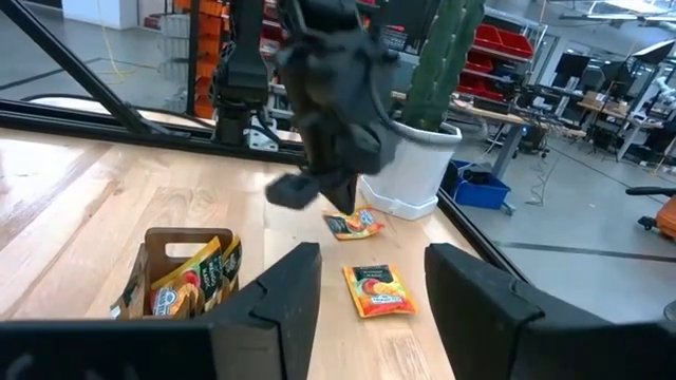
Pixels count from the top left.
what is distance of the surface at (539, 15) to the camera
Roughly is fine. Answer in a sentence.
In this image, the depth of the surface at (539, 15) is roughly 479 centimetres.

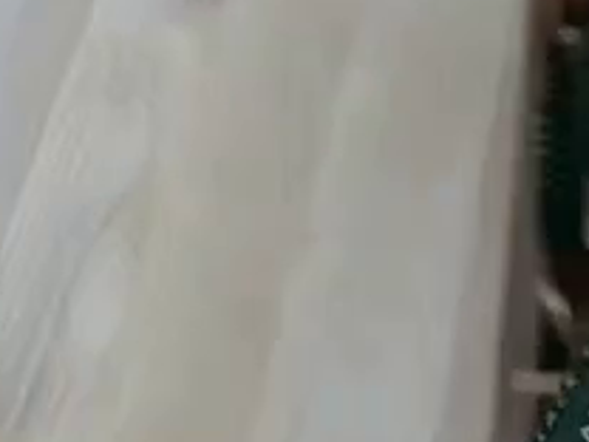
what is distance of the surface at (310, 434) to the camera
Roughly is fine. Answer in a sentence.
In this image, the depth of the surface at (310, 434) is roughly 22 centimetres.

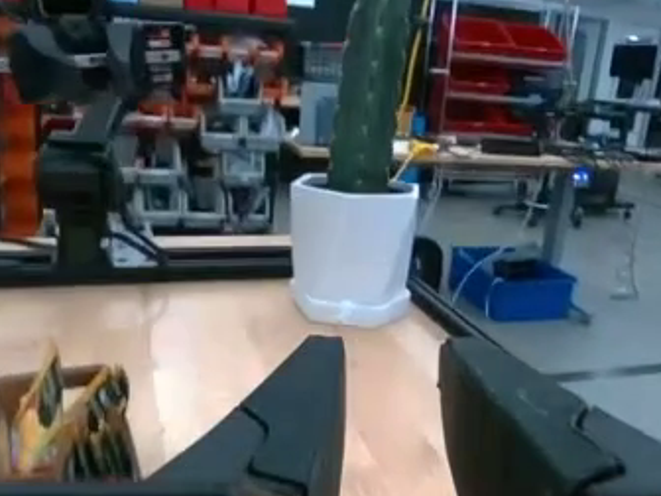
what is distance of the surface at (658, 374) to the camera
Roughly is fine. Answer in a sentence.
In this image, the depth of the surface at (658, 374) is roughly 250 centimetres.

